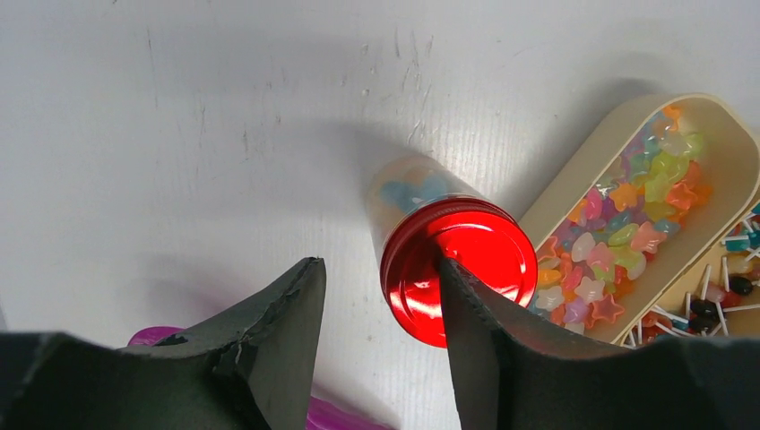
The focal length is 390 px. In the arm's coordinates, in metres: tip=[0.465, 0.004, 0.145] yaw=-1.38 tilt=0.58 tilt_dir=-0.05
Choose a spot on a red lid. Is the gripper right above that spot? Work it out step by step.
Red lid: pixel (462, 227)
Where the gripper would land: (378, 261)
Gap right in the picture ≈ 0.032 m
Gap up in the picture ≈ 0.013 m
Picture right, in the arm's axes = (cos(yaw), sin(yaw)) = (cos(-1.38), sin(-1.38)) = (0.190, -0.982)
Picture up, in the arm's axes = (-sin(yaw), cos(yaw)) = (0.982, 0.190)
Move = gap right * picture right + gap up * picture up = 0.032 * (0.190, -0.982) + 0.013 * (0.982, 0.190) = (0.019, -0.029) m
New position = tip + move = (0.465, 0.004) + (0.019, -0.029) = (0.484, -0.025) m
Distance to move = sqrt(0.019^2 + (-0.029)^2) = 0.035 m
Lined up (within 0.02 m)? 0.035 >= 0.02, so no
